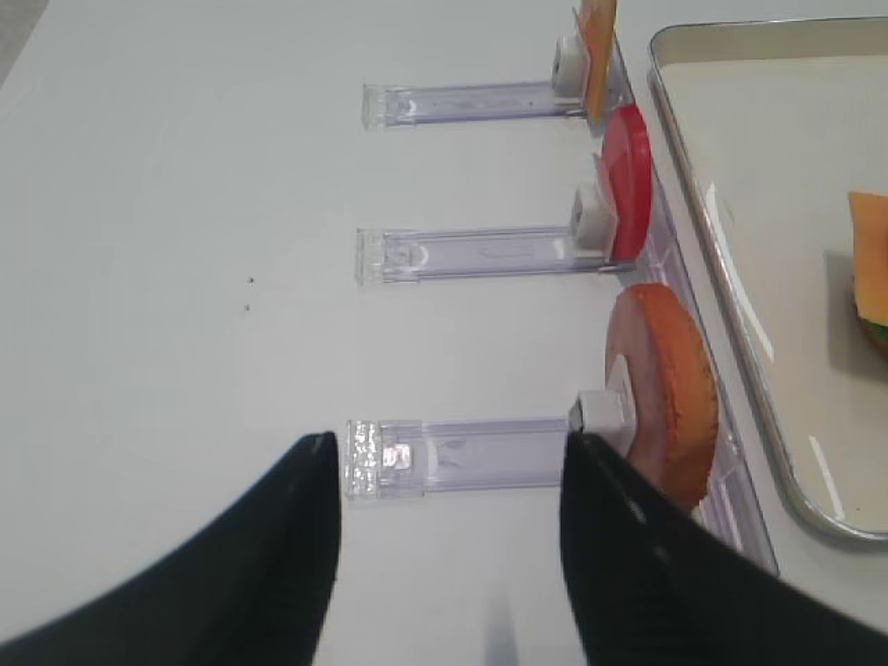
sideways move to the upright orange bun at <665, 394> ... right: 7.7cm
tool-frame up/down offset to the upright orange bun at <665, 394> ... down: 4.8cm
